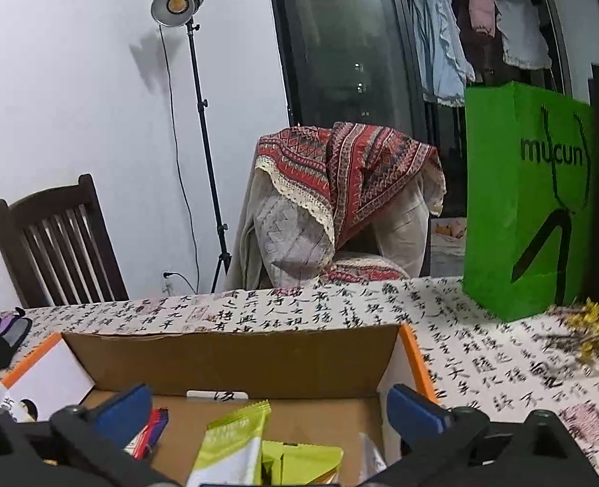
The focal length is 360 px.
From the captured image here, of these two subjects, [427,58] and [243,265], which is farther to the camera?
[427,58]

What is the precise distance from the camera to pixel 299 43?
1.674 metres

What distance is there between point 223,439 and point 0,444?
6.92 inches

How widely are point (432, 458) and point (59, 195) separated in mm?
1059

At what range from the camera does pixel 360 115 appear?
1808mm

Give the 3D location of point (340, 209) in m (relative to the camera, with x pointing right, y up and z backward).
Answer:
(0.110, 0.091, -0.957)

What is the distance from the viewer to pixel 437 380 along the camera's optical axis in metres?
0.296

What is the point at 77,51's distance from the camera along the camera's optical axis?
0.943 meters

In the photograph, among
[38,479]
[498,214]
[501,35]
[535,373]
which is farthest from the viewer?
[501,35]

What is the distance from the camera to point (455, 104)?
2.147 meters

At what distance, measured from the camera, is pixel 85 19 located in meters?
0.969

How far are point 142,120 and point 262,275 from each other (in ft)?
3.062

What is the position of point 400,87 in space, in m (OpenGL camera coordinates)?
(0.537, 0.838, -1.738)

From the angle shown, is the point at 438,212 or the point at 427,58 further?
the point at 427,58

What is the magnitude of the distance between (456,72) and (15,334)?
101.59 inches

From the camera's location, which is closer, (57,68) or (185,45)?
(57,68)

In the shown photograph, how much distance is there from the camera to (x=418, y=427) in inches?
3.66

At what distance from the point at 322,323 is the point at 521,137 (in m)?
0.315

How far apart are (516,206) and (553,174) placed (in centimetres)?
7.0

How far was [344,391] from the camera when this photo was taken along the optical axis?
0.918 feet

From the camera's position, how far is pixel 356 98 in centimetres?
178.1

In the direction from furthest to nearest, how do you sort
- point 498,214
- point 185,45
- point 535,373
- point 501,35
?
1. point 501,35
2. point 185,45
3. point 498,214
4. point 535,373

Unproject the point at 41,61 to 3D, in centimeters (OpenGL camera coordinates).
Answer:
(-73.2, 58.4, -76.8)
